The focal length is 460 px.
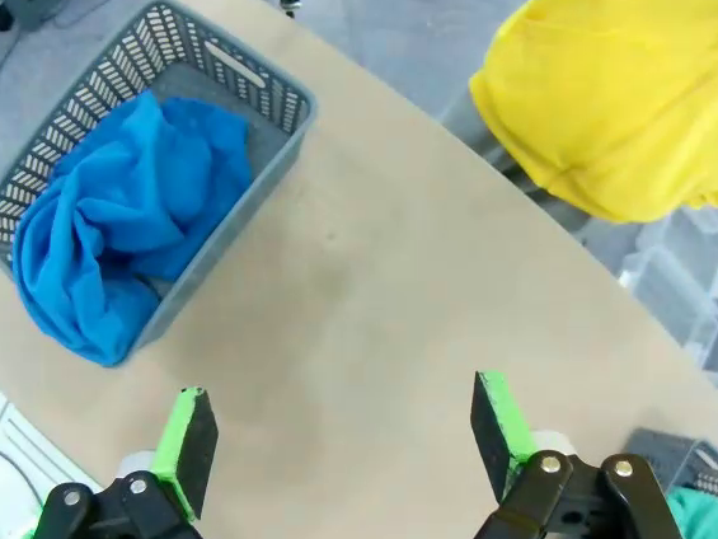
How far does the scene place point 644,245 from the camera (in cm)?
146.5

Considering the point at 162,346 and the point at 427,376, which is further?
the point at 427,376

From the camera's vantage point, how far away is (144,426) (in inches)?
18.56

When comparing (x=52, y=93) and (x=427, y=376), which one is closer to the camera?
(x=427, y=376)

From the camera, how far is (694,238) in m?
1.591

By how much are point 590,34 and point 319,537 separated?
0.666 metres

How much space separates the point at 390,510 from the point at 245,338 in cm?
26.8

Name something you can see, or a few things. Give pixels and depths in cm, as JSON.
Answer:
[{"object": "basket", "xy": [231, 76], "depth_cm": 45.6}]

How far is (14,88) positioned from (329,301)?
1.587 m

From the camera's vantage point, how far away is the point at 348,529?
1.630 ft

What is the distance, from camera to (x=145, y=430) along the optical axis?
47.1cm

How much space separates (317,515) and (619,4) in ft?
2.193

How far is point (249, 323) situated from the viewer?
19.50 inches

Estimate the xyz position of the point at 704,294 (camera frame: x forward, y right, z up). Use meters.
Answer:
(1.486, 1.381, -0.095)

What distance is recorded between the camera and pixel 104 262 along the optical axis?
43.5cm

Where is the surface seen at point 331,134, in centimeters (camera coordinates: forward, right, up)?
(52.0, -3.3, 15.6)

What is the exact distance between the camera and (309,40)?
1.717 feet

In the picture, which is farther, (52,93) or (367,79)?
(52,93)
